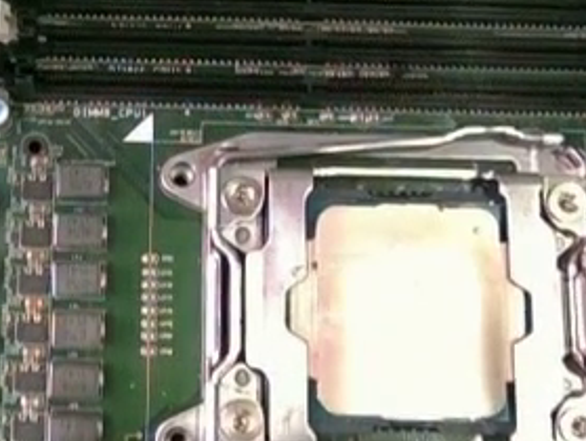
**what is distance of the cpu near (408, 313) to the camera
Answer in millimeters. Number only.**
180

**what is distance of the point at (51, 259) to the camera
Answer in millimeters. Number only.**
174

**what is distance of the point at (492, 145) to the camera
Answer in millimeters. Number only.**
193

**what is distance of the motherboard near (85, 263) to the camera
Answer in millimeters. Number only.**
171

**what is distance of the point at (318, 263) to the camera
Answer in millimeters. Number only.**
179

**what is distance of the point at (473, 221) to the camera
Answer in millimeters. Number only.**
185

